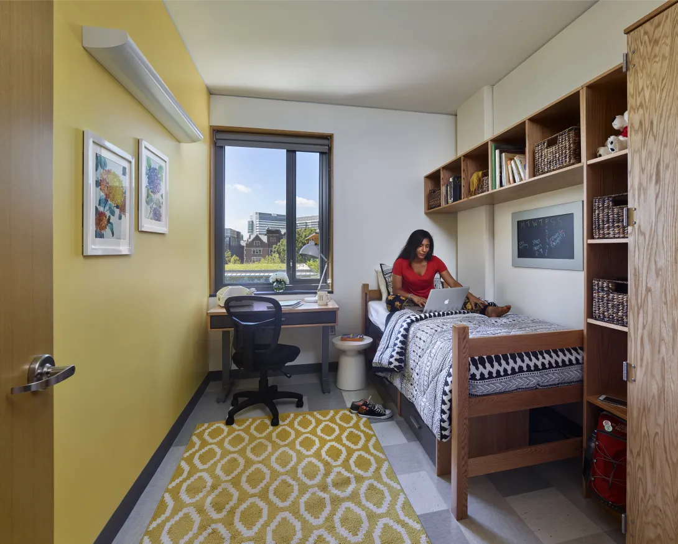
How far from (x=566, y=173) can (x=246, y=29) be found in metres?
2.36

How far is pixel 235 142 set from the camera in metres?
3.20

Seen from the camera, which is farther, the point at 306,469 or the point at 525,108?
the point at 525,108

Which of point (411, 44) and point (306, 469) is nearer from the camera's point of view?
point (306, 469)

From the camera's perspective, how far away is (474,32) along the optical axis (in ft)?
7.48

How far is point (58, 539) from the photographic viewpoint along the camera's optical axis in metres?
1.06

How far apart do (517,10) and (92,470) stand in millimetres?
3450

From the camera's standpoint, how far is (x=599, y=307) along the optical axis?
1.55 m

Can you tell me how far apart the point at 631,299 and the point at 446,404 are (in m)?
0.89

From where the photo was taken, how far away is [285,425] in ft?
7.59

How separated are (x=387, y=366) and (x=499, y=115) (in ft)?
8.32

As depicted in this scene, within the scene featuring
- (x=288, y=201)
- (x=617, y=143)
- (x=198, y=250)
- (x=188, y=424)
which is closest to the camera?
(x=617, y=143)

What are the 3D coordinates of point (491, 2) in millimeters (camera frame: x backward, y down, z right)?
(-2012, -1741, 988)

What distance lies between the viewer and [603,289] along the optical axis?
153 cm

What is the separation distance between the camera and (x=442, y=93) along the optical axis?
3.15 meters

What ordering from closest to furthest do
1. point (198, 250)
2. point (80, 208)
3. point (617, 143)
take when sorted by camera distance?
point (80, 208) < point (617, 143) < point (198, 250)

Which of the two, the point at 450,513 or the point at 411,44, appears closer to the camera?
the point at 450,513

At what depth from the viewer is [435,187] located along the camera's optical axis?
345 cm

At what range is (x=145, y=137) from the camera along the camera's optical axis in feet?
5.75

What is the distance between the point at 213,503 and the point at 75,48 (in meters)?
2.08

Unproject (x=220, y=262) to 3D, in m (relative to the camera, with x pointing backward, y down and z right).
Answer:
(-3.28, -0.10, -1.25)

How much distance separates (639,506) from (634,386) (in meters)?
0.45

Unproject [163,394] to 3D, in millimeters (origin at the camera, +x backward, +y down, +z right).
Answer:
(-1977, 781, -1113)
